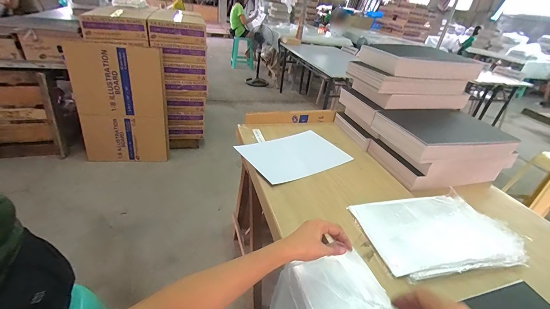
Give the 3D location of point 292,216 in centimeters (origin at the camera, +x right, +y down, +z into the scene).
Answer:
(4.6, 16.9, 72.0)

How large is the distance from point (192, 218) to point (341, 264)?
1.725 m

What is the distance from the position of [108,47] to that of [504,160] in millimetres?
2749

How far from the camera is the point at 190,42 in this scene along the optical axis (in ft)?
7.752

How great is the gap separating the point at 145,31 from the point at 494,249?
2.538 meters

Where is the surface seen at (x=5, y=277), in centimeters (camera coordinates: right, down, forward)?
(-47.6, 21.7, 46.7)

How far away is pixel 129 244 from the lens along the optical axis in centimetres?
180.8

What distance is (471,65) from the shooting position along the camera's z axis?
107.7 cm

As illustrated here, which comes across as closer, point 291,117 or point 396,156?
point 396,156

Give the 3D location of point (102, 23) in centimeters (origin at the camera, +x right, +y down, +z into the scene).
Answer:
(-130.5, -98.8, 199.4)

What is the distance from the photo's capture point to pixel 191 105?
2.675 m

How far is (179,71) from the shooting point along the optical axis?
2449mm

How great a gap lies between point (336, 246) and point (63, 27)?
266.2 cm

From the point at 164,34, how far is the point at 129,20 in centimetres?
26.3

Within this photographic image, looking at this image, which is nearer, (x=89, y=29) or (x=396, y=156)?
(x=396, y=156)

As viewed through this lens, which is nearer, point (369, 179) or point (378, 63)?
point (369, 179)

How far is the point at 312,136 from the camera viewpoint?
1106mm

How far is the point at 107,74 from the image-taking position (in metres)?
2.235

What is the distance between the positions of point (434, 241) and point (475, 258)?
0.291 feet

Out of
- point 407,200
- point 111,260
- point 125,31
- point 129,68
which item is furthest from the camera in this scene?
point 129,68

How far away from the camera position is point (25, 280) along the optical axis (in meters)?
0.499

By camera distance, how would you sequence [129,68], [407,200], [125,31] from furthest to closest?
[129,68] > [125,31] > [407,200]

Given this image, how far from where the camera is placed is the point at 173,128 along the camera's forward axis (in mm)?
2766
